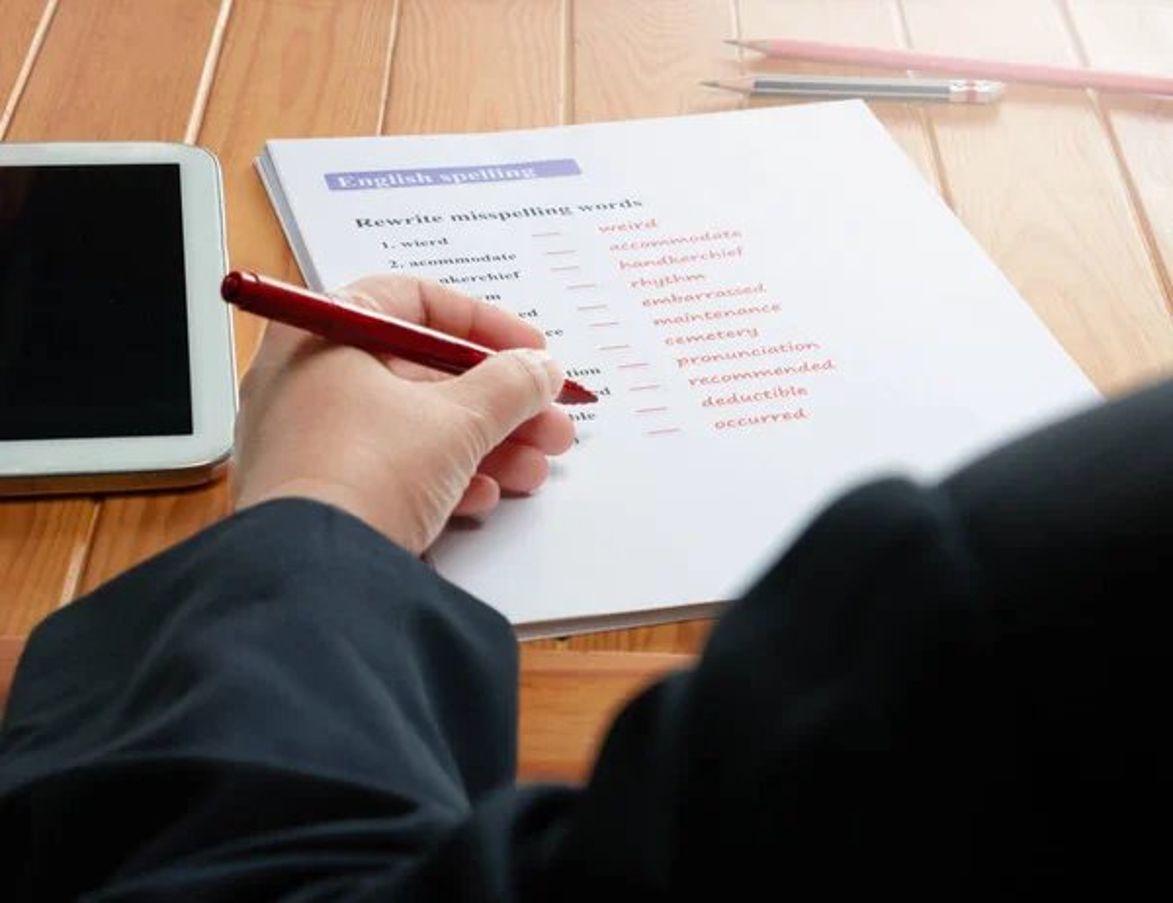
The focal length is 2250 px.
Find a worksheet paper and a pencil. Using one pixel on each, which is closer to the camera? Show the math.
Worksheet paper: pixel (693, 331), depth ≈ 73.3 cm
Pencil: pixel (868, 86), depth ≈ 87.2 cm
Comparison: 73.3 < 87.2
Closer to the camera: worksheet paper
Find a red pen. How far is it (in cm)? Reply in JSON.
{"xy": [366, 327], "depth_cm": 65.6}
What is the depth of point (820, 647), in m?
0.406
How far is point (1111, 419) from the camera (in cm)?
39.5
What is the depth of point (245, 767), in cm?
50.8
